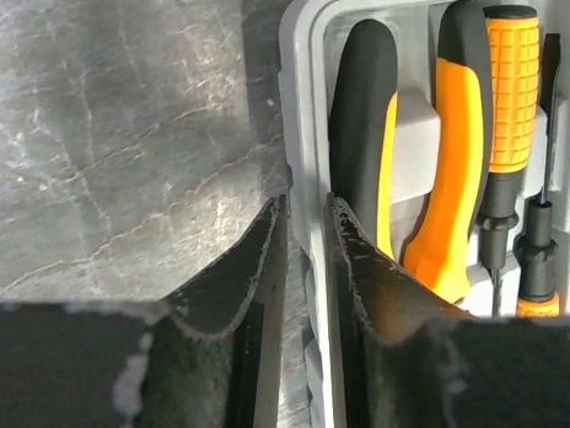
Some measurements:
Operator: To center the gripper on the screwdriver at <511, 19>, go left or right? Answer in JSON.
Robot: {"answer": "right"}
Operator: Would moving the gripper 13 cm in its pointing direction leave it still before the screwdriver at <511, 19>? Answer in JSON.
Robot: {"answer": false}
